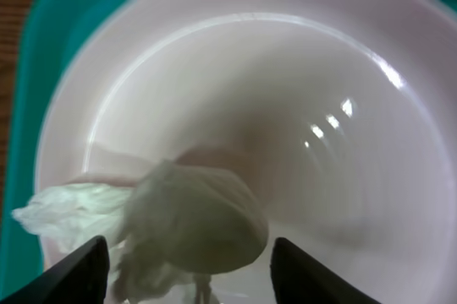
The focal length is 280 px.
| lateral and vertical end effector move to the glossy round white plate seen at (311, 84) | right by 50 mm, then up by 49 mm |
| gripper approach distance the glossy round white plate | 43 mm |
